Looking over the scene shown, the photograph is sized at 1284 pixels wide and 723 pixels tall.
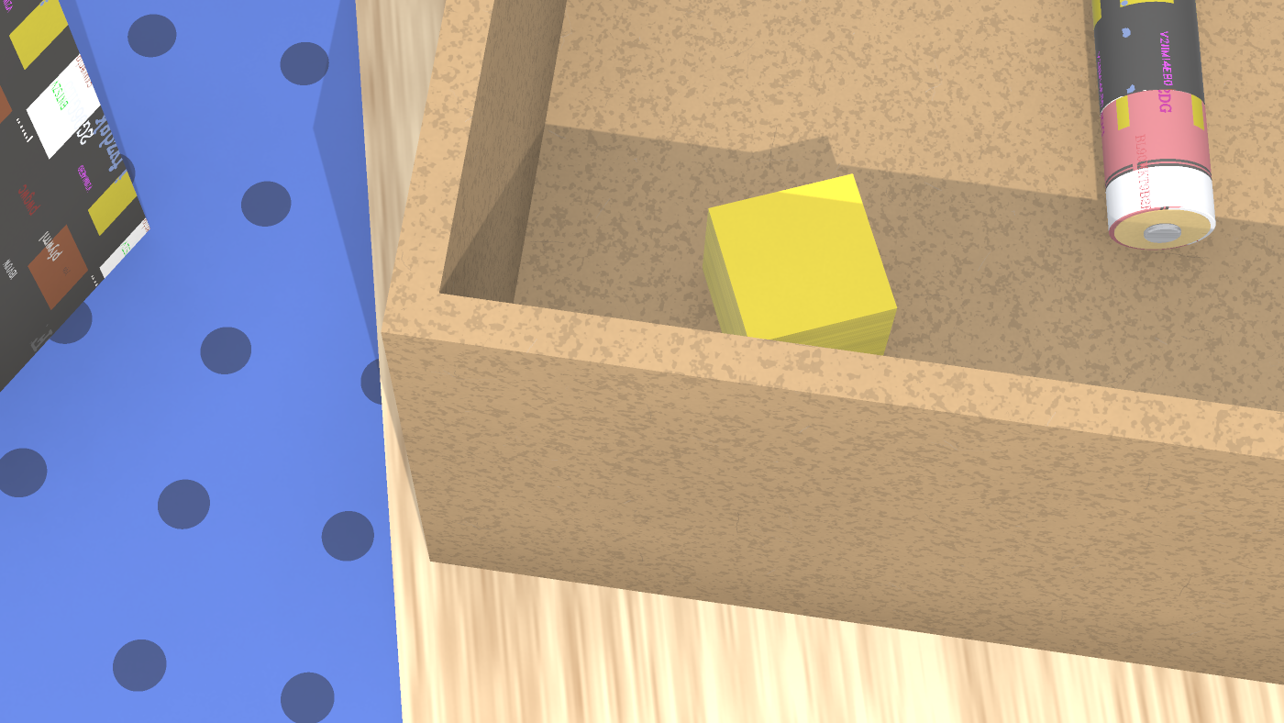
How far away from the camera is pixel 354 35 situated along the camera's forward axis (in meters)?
0.53

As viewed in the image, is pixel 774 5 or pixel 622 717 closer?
pixel 622 717

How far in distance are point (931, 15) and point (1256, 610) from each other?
0.15m

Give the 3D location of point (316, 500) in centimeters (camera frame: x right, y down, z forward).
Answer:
(-6.4, 2.7, 49.4)

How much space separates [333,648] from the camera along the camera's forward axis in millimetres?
484

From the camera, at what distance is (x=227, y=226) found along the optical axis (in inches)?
20.28

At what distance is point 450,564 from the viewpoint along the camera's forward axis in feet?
1.61

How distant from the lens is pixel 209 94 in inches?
20.70

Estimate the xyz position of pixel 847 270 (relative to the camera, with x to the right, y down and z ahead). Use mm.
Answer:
(39, -17, 479)

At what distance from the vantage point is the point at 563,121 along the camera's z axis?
1.710ft

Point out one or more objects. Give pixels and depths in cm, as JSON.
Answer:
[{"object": "cube", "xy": [800, 269], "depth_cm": 47.9}]

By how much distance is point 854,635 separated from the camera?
0.49 m

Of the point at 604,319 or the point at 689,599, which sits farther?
the point at 689,599

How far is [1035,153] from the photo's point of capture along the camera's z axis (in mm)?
520

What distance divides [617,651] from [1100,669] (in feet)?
0.30

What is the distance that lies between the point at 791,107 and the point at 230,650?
159 millimetres

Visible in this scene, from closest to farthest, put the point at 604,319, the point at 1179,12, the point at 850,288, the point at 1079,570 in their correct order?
the point at 604,319
the point at 1079,570
the point at 850,288
the point at 1179,12

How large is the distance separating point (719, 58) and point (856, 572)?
0.412 ft
